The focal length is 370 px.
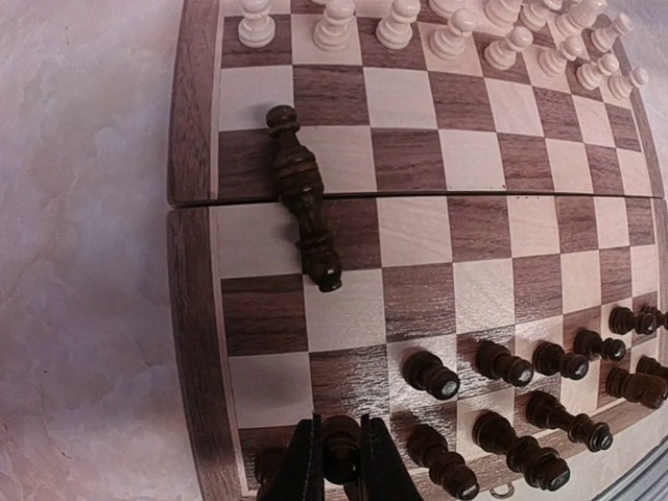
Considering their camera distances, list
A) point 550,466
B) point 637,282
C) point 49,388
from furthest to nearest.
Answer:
1. point 637,282
2. point 49,388
3. point 550,466

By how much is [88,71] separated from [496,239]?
22.5 centimetres

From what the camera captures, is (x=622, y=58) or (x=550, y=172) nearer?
(x=550, y=172)

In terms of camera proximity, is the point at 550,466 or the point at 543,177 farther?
the point at 543,177

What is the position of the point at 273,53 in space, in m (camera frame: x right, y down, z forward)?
(-0.026, -0.085, 0.142)

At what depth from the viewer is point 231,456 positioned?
129 mm

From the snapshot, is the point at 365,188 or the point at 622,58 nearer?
the point at 365,188

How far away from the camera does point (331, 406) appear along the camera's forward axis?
0.448 ft

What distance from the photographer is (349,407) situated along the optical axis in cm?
13.8

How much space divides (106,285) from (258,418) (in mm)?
93

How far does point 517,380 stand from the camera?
122mm

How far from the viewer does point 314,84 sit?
14.4 centimetres

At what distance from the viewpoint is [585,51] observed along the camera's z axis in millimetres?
172

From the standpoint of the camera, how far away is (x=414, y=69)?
5.95 inches

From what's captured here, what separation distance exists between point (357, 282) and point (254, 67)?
9.9 centimetres

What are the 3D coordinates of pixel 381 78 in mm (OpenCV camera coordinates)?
(20, -75, 148)

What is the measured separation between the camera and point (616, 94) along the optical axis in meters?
0.17

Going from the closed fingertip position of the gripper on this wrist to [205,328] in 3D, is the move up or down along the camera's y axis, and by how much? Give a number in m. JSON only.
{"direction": "up", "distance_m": 0.022}

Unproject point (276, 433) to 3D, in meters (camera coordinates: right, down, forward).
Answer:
(-0.023, 0.072, 0.133)

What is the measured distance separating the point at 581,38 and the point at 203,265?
0.842ft

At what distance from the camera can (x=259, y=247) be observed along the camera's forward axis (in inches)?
5.36

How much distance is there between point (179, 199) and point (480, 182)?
12.5cm

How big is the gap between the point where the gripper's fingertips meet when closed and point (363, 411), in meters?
0.05

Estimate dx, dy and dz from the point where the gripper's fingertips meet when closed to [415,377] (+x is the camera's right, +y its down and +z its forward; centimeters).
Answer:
(3.0, -0.3, 3.9)

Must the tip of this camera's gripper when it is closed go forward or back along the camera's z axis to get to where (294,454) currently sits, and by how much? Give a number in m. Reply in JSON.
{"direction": "back", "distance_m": 0.021}

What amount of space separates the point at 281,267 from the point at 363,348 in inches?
1.75

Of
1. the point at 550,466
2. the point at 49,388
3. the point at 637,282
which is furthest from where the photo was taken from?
the point at 637,282
